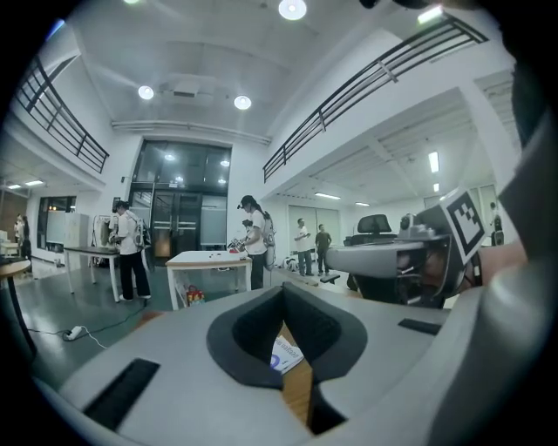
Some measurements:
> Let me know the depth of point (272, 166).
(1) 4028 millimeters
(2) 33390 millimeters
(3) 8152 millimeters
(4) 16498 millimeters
1
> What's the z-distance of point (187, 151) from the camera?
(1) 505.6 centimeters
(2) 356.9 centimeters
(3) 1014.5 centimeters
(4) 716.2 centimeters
2
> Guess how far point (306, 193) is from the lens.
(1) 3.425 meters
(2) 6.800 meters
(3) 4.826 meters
3
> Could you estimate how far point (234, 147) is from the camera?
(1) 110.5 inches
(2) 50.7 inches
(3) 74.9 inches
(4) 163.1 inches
4
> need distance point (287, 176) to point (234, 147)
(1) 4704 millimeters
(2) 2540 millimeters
2
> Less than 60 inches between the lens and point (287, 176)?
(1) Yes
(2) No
2
